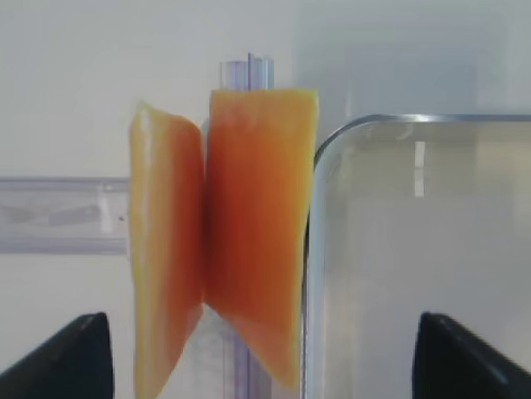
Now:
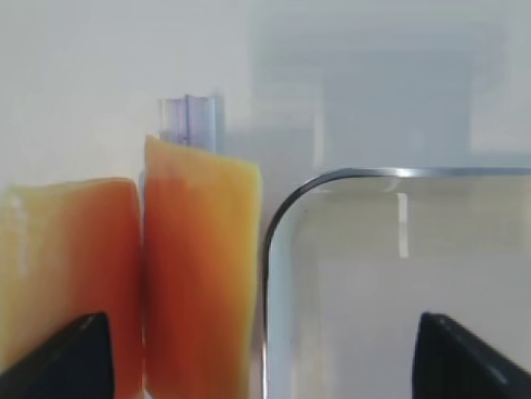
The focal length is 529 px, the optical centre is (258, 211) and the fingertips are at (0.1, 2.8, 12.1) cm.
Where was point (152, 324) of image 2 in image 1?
[213, 248]
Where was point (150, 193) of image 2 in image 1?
[214, 138]
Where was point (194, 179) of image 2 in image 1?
[259, 115]
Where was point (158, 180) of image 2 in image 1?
[224, 124]
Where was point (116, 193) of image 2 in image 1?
[192, 134]
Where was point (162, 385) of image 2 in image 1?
[221, 297]
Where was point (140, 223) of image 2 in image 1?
[203, 165]
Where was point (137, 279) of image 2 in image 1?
[201, 209]
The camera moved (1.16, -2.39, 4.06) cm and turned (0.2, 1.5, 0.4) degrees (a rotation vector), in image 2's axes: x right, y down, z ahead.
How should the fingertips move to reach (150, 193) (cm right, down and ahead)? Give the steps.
Match in image 1: (214, 138)
Lens distortion: small
Without the rotation = (214, 138) rotated by (-0.2, -1.5, -0.4) degrees = (200, 140)
Disparity in y = 140 − 193 = -53 px
Pixels from centre = 140 − 211 = -71 px
Depth = (focal length × move down − pixels from centre × move ahead) ÷ disparity = (529 × (-2.39) − (-71) × 4.06) ÷ (-53) = (-1264.31 − (-288.26)) ÷ (-53) = -976.05 ÷ (-53) = 18.4 cm
Right of the camera = (x − centre x) × depth ÷ focal length = (150 − 258) × 18.4 ÷ 529 = -3.8 cm
Down from the camera = (y − centre y) × depth ÷ focal length = (193 − 211) × 18.4 ÷ 529 = -0.6 cm
Offset = (right, down, depth) − fingertips = (-3.8, -0.6, 18.4) − (0.1, 2.8, 12.1) = (-3.9, -3.4, 6.3) cm
Between the fingers? no
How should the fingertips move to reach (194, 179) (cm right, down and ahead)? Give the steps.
Match in image 1: (259, 115)
Lens distortion: small
Without the rotation = (259, 115) rotated by (-0.2, -1.5, -0.4) degrees = (244, 117)
Disparity in y = 117 − 179 = -62 px
Pixels from centre = 117 − 211 = -94 px
Depth = (focal length × move down − pixels from centre × move ahead) ÷ disparity = (529 × (-2.39) − (-94) × 4.06) ÷ (-62) = (-1264.31 − (-381.64)) ÷ (-62) = -882.67 ÷ (-62) = 14.2 cm
Right of the camera = (x − centre x) × depth ÷ focal length = (194 − 258) × 14.2 ÷ 529 = -1.7 cm
Down from the camera = (y − centre y) × depth ÷ focal length = (179 − 211) × 14.2 ÷ 529 = -0.9 cm
Offset = (right, down, depth) − fingertips = (-1.7, -0.9, 14.2) − (0.1, 2.8, 12.1) = (-1.8, -3.7, 2.1) cm
Between the fingers? no
